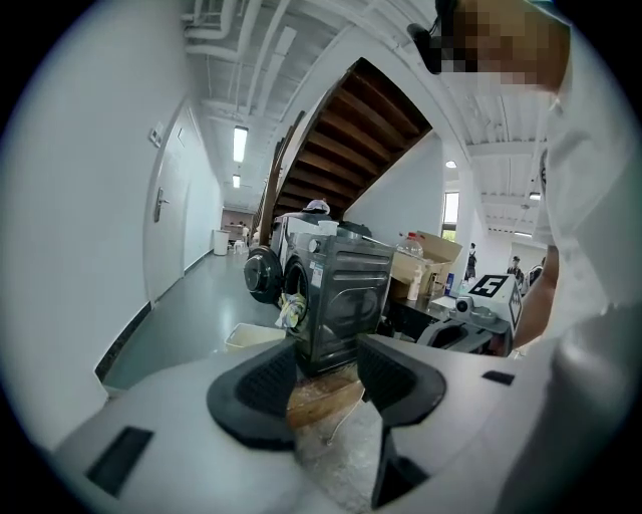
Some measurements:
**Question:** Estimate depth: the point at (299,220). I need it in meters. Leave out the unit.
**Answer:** 1.429

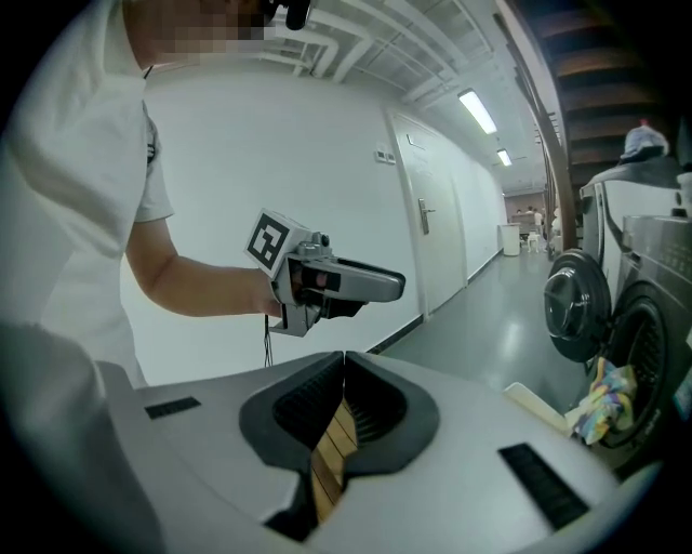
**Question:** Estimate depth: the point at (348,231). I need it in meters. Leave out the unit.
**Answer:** 1.021

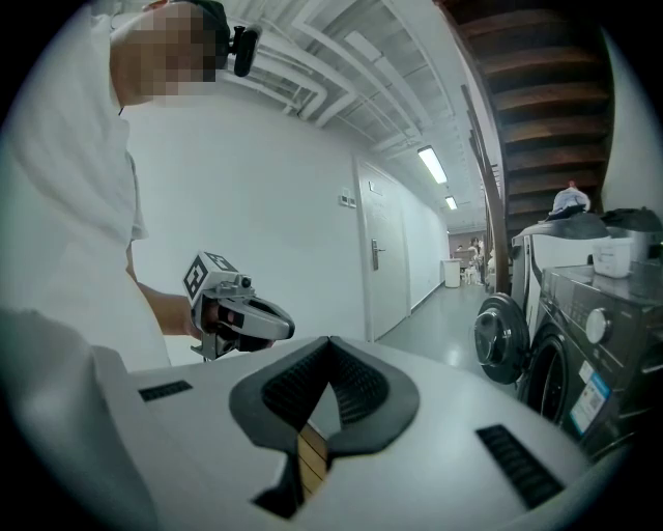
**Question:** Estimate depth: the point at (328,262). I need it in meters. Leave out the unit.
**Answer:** 1.247

